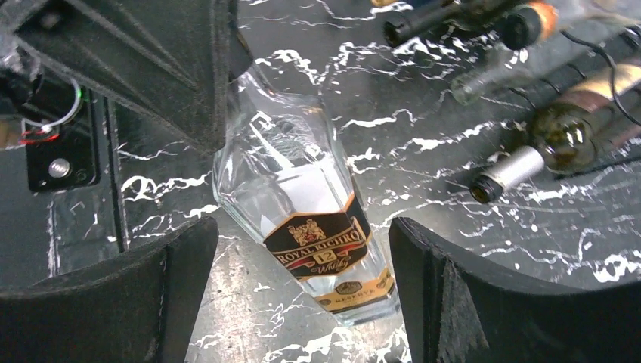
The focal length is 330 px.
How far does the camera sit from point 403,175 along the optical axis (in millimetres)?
372

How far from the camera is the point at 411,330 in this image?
0.386ft

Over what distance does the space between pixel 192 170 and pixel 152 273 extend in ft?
0.956

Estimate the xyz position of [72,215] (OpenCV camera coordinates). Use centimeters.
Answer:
(-26.7, 3.3, 34.9)

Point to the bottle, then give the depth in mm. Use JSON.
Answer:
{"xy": [302, 219], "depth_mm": 165}

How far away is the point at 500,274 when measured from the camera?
8.2 centimetres

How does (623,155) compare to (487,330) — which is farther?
(623,155)

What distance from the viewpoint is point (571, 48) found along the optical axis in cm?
33.5

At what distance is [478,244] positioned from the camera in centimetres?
36.4

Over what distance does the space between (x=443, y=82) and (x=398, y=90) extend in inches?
2.22

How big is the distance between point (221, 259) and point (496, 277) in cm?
31.3

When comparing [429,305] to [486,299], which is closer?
[486,299]

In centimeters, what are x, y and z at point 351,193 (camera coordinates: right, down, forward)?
(1.6, 0.5, 16.8)

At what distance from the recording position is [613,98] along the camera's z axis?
0.311 m

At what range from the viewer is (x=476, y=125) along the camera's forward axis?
0.386 metres

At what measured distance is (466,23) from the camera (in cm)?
36.1

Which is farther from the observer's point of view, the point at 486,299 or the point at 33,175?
the point at 33,175

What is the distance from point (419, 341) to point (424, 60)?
36.5 cm
